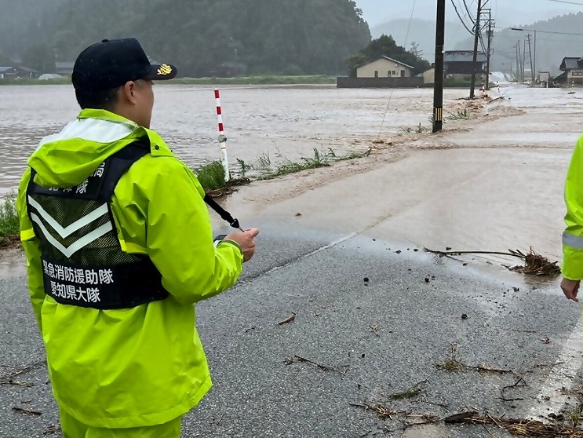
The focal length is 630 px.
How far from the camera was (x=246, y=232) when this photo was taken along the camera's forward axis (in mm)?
2326

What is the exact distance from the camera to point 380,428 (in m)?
3.40

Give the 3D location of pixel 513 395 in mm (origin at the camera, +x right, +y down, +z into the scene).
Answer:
(1297, 1021, 3748)

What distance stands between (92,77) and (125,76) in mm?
101

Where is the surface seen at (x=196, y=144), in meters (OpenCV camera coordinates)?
(-3.10, -2.44, 20.36)

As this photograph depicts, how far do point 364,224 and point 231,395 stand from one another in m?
4.75

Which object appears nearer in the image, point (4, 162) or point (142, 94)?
point (142, 94)

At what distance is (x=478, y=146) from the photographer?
16.9 m

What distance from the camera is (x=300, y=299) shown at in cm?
540

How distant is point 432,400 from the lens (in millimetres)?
3696

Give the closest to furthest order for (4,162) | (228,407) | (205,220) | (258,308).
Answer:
(205,220) < (228,407) < (258,308) < (4,162)

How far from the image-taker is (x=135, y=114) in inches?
80.7

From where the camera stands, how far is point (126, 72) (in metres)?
1.98

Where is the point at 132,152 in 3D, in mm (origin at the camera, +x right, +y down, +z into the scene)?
(-478, -201, 1872)

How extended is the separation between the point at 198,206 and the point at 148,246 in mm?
186

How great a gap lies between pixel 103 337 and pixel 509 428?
235cm

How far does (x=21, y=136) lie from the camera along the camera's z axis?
23.3 metres

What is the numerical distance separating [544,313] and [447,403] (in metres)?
1.83

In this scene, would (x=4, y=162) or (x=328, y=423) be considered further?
(x=4, y=162)

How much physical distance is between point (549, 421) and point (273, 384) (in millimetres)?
1557

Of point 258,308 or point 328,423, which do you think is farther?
point 258,308

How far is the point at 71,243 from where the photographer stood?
1953 millimetres

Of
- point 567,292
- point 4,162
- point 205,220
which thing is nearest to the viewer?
point 205,220
